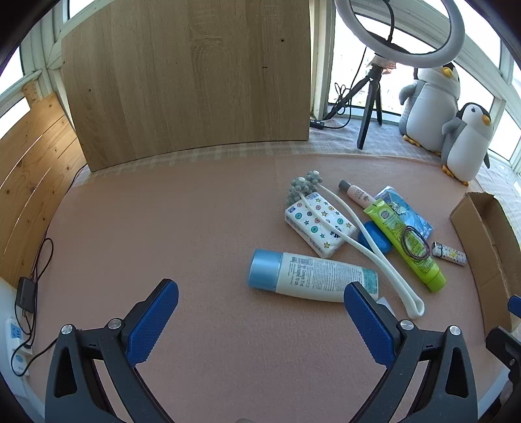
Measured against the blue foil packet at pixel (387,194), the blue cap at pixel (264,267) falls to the left in the image.
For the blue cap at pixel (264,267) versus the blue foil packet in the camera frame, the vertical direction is down.
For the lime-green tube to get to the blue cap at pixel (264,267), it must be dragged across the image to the left.
